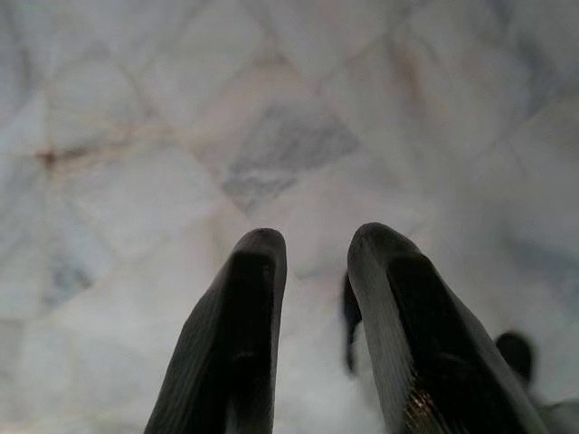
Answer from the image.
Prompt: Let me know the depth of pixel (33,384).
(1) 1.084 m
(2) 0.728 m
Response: (2) 0.728 m

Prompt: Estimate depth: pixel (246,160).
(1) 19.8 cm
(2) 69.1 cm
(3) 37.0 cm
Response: (2) 69.1 cm

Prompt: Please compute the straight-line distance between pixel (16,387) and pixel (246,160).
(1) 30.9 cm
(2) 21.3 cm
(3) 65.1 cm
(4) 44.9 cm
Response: (3) 65.1 cm

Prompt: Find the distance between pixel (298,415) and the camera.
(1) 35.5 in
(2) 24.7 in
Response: (2) 24.7 in

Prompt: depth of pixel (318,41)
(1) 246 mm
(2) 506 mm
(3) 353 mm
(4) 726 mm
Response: (4) 726 mm

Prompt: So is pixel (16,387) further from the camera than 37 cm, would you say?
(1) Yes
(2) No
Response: (1) Yes

